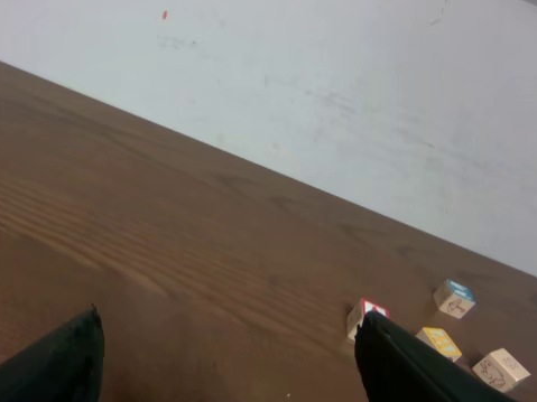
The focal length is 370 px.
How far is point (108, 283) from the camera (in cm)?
30.6
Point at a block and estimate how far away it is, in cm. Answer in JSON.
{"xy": [454, 297], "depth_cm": 43.4}
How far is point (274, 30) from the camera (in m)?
0.518
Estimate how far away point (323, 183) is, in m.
0.617
